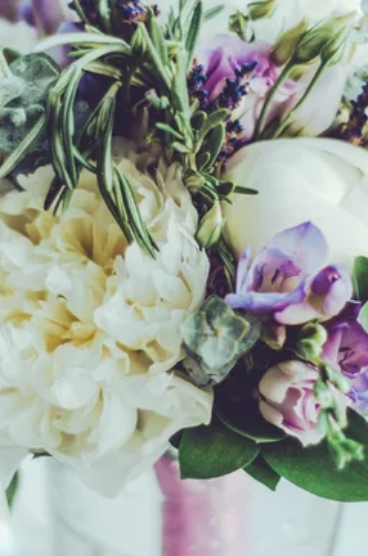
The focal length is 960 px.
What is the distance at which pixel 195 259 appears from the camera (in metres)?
0.38

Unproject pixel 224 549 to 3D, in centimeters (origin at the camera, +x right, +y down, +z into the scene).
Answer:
(2, 15, 53)

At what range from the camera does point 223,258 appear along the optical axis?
391mm

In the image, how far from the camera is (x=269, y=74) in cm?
41

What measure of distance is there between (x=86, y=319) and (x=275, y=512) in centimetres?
20

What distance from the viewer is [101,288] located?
406 millimetres

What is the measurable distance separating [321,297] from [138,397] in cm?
9

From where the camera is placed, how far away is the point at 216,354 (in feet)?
1.18

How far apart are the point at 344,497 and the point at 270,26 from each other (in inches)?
8.2

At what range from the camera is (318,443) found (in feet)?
1.37

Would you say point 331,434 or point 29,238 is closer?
point 331,434

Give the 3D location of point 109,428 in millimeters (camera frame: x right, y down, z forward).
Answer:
(-30, 61, 391)

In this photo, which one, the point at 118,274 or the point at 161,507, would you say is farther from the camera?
the point at 161,507

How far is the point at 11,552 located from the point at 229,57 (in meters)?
0.49

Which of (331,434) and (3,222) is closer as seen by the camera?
(331,434)

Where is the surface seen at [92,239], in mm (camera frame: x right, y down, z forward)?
(-40, -17, 420)

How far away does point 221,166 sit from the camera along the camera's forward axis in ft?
1.33

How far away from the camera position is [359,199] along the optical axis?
39 centimetres

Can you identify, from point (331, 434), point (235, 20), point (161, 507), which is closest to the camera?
point (331, 434)

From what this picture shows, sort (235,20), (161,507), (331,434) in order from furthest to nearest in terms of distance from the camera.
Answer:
(161,507) → (235,20) → (331,434)

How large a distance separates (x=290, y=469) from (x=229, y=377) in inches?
1.8

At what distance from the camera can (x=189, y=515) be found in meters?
0.52

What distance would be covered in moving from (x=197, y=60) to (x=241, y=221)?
0.23 ft
